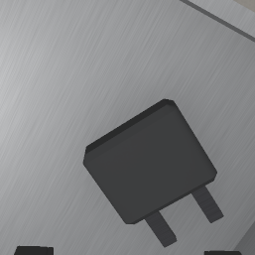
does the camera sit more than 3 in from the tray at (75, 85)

yes

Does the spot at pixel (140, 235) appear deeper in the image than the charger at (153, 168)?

yes

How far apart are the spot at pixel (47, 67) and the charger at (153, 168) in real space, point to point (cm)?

roughly 6 cm

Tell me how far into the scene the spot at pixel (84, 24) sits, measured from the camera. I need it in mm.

roughly 155 mm

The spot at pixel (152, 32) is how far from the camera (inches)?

roughly 6 in

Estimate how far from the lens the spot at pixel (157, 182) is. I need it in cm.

roughly 16 cm

